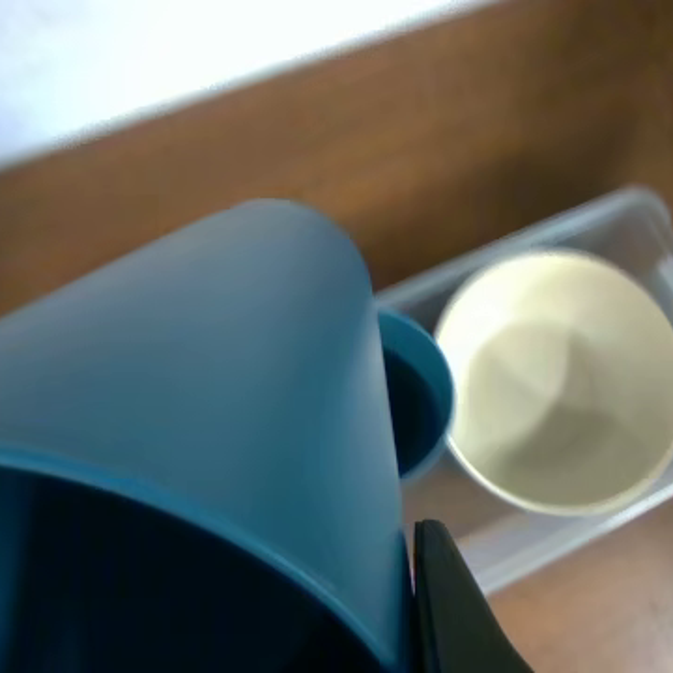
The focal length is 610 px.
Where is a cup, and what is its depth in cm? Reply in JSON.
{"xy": [556, 335], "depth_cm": 45.8}
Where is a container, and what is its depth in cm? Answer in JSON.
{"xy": [515, 541], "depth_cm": 45.3}
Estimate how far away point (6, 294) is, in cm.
46.6
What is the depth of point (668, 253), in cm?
42.2
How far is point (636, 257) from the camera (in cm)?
43.6
